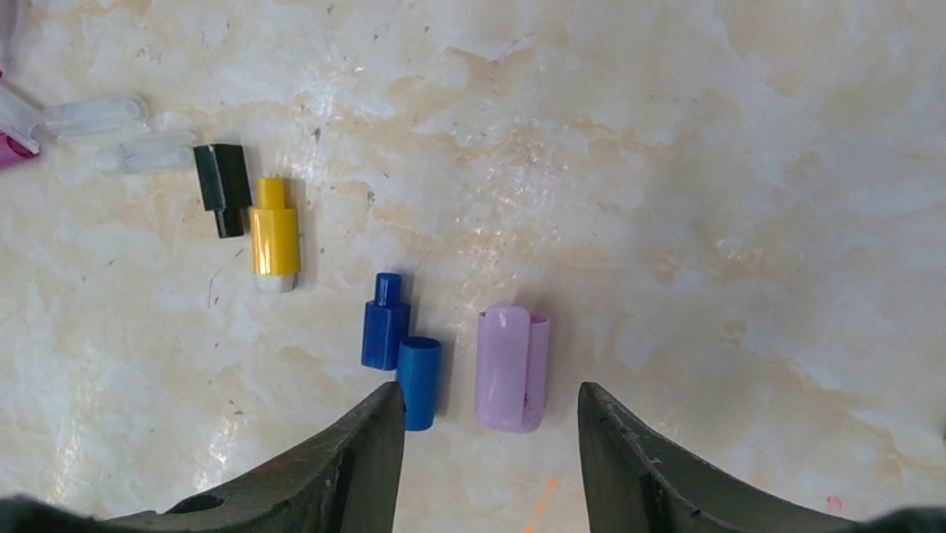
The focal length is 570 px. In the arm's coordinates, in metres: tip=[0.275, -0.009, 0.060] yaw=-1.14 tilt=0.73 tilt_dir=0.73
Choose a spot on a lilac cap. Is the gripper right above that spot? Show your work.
Lilac cap: at (512, 349)
Where the gripper would land: (519, 363)
Gap right in the image ≈ -0.003 m
Gap up in the image ≈ 0.003 m
Image right, in the arm's axes = (cos(yaw), sin(yaw)) = (cos(-1.14), sin(-1.14)) = (0.418, -0.909)
Image up, in the arm's axes = (-sin(yaw), cos(yaw)) = (0.909, 0.418)
Move = gap right × image right + gap up × image up = -0.003 × (0.418, -0.909) + 0.003 × (0.909, 0.418) = (0.001, 0.004) m
New position = tip + move = (0.275, -0.009) + (0.001, 0.004) = (0.276, -0.005) m
Distance to move = √(0.001² + 0.004²) = 0.004 m
Lined up (within 0.02 m)? 0.004 < 0.02, so yes
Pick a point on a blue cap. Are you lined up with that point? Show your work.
Blue cap: at (419, 349)
Where the gripper would land: (519, 363)
Gap right in the image ≈ -0.036 m
Gap up in the image ≈ 0.000 m
Image right, in the arm's axes = (cos(yaw), sin(yaw)) = (cos(-1.14), sin(-1.14)) = (0.418, -0.909)
Image up, in the arm's axes = (-sin(yaw), cos(yaw)) = (0.909, 0.418)
Move = gap right × image right + gap up × image up = -0.036 × (0.418, -0.909) + 0.000 × (0.909, 0.418) = (-0.015, 0.033) m
New position = tip + move = (0.275, -0.009) + (-0.015, 0.033) = (0.260, 0.024) m
Distance to move = √((-0.015)² + 0.033²) = 0.036 m
Lined up (within 0.02 m)? 0.036 ≥ 0.02, so no
